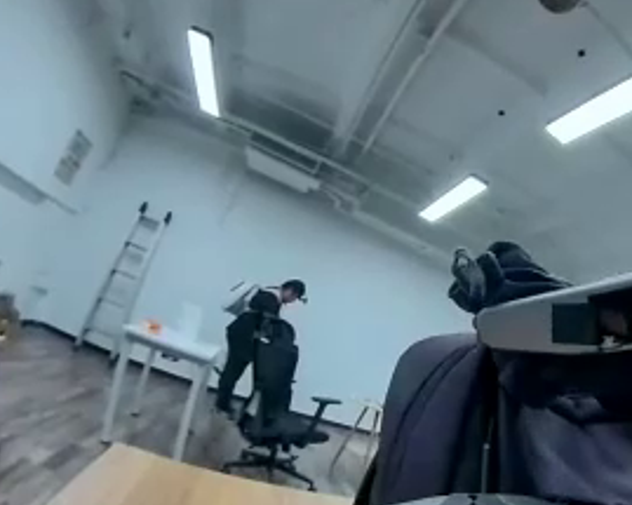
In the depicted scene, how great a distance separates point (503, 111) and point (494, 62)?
1.918 ft

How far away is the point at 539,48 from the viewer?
2279 mm

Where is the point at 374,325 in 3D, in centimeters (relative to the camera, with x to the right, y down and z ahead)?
(76.3, 98.4, 481.0)

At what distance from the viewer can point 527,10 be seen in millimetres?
2071

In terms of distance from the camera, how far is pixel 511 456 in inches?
6.49

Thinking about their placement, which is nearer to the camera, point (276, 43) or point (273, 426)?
point (273, 426)

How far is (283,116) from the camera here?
465.2 centimetres

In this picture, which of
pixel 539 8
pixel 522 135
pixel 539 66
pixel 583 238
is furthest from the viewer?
pixel 583 238

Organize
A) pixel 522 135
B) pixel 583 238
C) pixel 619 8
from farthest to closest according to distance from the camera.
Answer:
pixel 583 238, pixel 522 135, pixel 619 8

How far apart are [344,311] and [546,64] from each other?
3.675m

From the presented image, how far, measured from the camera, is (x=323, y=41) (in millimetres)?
3250

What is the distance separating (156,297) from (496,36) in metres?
4.510

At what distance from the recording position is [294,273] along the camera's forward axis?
4871 millimetres

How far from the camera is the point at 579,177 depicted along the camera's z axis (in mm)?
3225

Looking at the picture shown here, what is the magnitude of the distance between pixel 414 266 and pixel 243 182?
2625mm

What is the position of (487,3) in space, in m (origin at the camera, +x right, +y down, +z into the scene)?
(1.042, -1.876, 2.201)

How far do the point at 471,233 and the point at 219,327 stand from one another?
12.047ft

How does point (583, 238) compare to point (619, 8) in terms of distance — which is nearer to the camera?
point (619, 8)

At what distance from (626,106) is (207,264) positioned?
4.589 metres

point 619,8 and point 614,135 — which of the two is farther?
point 614,135

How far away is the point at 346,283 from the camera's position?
16.107 feet

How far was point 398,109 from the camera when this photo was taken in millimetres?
3808

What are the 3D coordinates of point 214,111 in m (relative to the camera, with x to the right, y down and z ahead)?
(-1.069, -1.418, 3.838)
